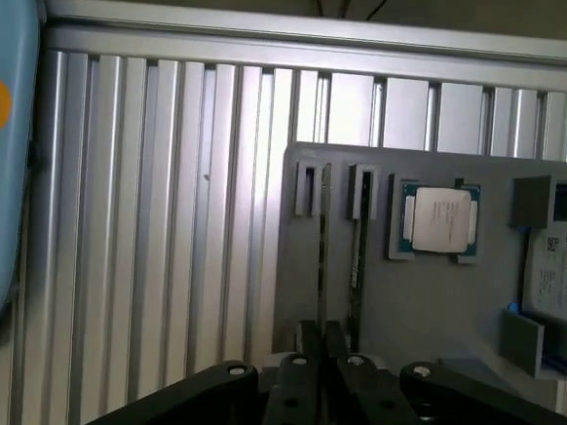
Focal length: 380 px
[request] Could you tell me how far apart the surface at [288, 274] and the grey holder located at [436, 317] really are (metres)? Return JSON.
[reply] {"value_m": 0.107}
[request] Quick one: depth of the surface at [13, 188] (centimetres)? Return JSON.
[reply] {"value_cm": 22.4}
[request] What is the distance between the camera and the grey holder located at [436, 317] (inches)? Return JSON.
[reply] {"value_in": 10.3}
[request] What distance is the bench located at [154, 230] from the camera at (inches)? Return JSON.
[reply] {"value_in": 10.5}
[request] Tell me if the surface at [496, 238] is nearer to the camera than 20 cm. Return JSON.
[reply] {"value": false}
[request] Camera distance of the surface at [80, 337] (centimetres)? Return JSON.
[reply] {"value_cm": 26.7}
